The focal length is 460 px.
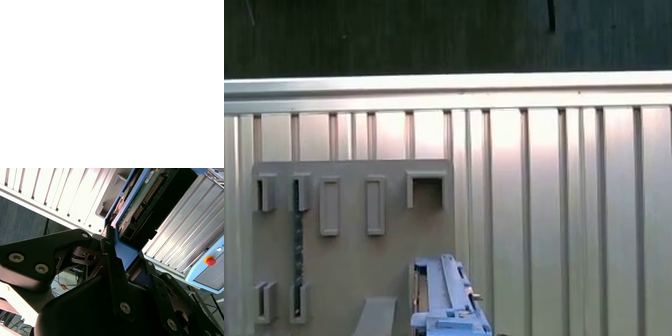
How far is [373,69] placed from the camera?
50.78 inches

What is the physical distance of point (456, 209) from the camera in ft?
1.58

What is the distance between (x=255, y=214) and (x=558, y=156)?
319 millimetres

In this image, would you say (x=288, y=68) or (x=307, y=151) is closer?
(x=307, y=151)

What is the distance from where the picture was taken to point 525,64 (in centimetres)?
131.3

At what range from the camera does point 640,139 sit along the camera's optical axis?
496mm

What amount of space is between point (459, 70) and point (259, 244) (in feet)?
3.08

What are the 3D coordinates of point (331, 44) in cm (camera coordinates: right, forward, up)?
(-32.8, 128.6, 34.7)

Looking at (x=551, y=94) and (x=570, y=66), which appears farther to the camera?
(x=570, y=66)

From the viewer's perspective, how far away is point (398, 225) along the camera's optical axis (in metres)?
0.47

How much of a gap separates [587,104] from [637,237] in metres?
0.15

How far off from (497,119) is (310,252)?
9.27 inches

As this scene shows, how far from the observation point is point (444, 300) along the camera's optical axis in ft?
0.59

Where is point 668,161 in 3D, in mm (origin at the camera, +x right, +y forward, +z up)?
(231, 495, 7)

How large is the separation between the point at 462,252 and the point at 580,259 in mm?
124

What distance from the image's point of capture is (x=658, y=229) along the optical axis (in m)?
0.49

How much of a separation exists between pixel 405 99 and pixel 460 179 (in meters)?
0.10

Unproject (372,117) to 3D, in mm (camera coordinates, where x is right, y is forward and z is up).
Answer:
(-79, 479, 53)

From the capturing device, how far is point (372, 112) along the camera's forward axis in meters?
0.48

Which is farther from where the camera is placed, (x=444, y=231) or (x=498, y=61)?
(x=498, y=61)

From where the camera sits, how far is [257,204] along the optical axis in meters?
0.44
